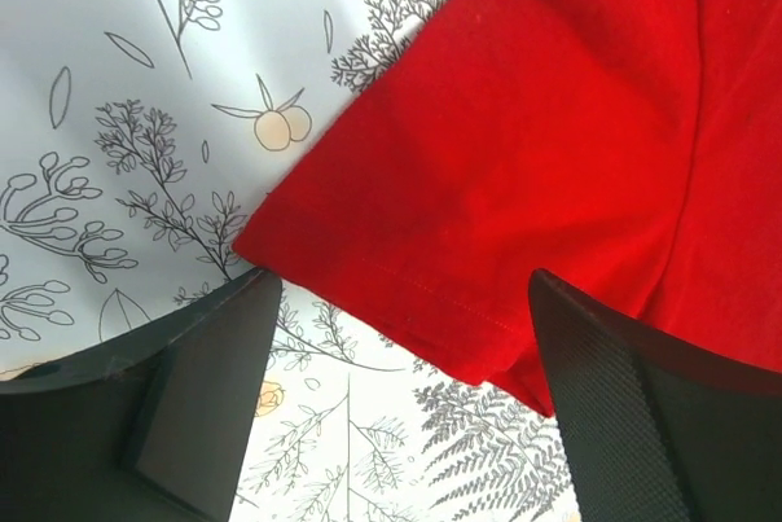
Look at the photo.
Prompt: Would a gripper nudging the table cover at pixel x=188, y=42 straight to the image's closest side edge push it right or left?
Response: left

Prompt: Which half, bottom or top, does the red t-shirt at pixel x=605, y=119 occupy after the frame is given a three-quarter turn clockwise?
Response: top

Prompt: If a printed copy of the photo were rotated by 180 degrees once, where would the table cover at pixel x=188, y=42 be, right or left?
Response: right

